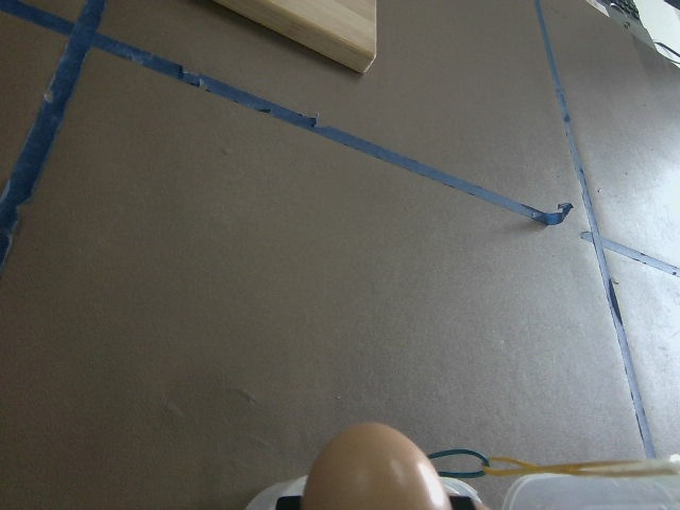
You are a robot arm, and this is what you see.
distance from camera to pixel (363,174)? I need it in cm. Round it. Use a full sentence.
Pixel (363,174) sits 31 centimeters from the camera.
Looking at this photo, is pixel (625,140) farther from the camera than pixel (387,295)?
yes
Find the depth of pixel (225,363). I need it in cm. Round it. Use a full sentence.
In camera coordinates, pixel (225,363) has a depth of 22 centimeters.
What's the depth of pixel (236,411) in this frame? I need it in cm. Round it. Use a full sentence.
The estimated depth of pixel (236,411) from the camera is 21 centimeters.
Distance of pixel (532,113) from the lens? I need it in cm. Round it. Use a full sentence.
The z-distance from the camera to pixel (532,113) is 45 centimeters.
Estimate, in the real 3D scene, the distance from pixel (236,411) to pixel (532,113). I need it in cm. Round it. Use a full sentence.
The direct distance between pixel (236,411) and pixel (532,113) works out to 38 centimeters.
